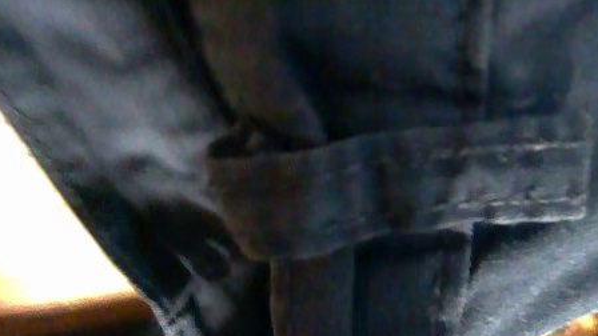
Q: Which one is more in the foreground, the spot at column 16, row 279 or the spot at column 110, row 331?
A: the spot at column 16, row 279
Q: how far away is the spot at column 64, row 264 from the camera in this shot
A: about 14.7 centimetres
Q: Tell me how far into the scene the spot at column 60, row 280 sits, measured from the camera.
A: about 15.1 centimetres
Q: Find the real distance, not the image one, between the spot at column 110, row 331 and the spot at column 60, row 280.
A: about 3.3 centimetres
